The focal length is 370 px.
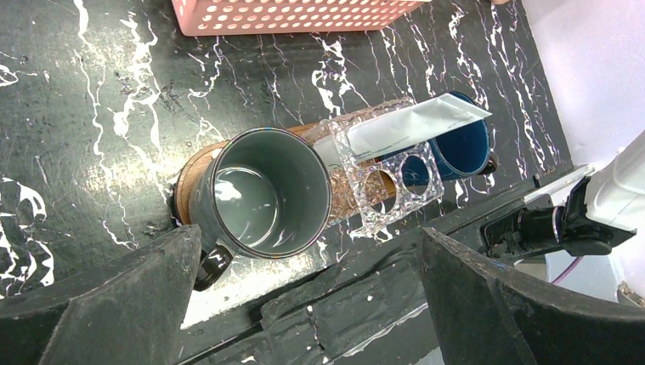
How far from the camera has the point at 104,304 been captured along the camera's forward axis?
0.080 meters

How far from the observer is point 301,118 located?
40.8 centimetres

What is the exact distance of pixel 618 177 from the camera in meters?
0.403

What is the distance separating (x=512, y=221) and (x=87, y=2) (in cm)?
59.4

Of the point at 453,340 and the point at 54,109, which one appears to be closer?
the point at 453,340

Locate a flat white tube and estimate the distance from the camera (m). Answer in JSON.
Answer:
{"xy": [410, 123], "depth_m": 0.255}

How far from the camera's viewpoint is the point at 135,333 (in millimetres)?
94

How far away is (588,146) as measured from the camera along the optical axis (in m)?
0.737

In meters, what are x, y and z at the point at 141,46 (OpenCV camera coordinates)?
(-0.165, -0.124, 0.330)

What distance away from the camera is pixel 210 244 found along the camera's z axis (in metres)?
0.251

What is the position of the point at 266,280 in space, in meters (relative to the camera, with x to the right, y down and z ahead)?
(-0.055, 0.095, 0.354)

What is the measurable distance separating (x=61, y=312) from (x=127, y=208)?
26.1cm

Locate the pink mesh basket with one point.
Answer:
(300, 13)

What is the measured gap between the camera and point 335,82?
0.442m

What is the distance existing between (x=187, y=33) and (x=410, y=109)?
231 mm

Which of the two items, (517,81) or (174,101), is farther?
(517,81)

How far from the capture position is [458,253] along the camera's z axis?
111 millimetres

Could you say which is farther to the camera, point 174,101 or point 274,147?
point 174,101

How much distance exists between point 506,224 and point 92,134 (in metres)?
0.546
